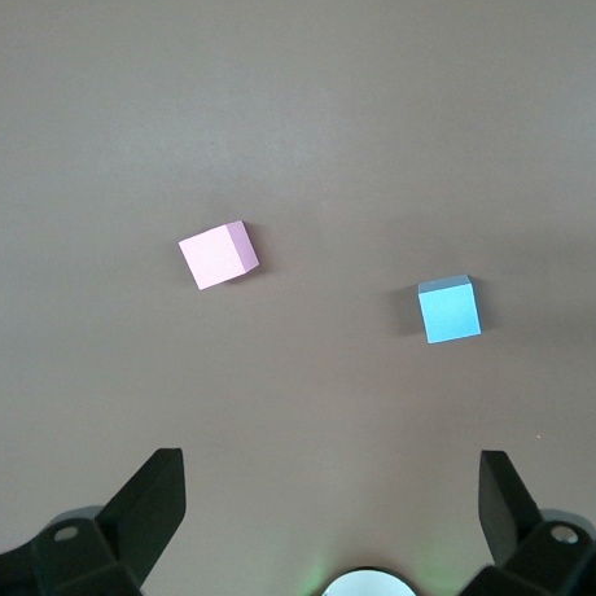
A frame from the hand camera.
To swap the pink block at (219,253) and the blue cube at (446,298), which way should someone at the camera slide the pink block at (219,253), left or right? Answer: right
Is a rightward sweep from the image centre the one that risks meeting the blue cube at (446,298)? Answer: yes
